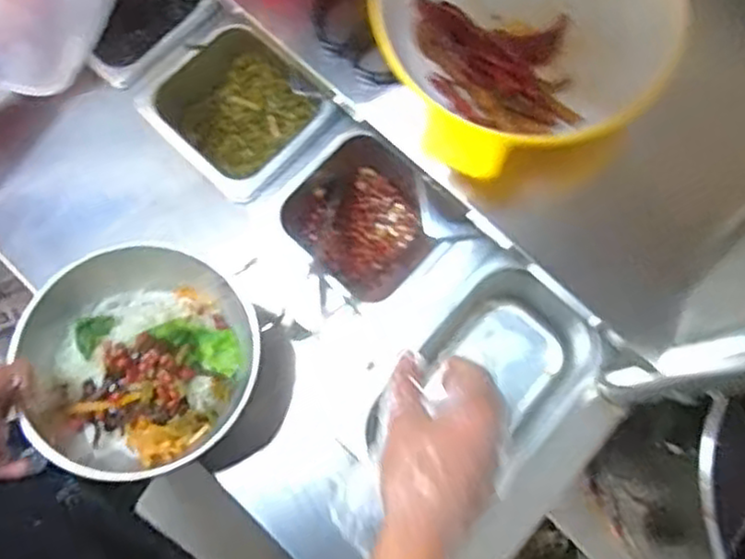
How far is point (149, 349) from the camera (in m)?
0.57
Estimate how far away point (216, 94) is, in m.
0.76
